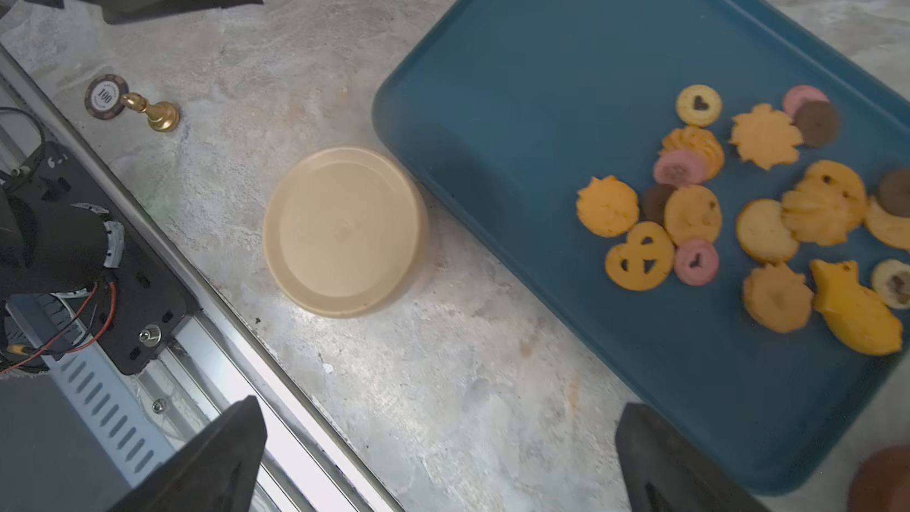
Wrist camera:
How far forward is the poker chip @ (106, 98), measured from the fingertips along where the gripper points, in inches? 10.9 in
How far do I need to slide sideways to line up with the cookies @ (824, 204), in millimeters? 254 mm to the right
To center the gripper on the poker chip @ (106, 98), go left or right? left
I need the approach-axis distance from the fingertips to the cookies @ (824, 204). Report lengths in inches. 6.3 in
